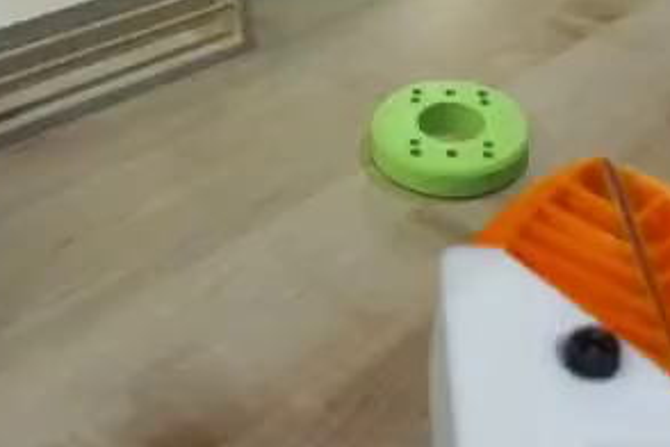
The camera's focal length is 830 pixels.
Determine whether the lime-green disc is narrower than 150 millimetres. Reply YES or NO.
YES
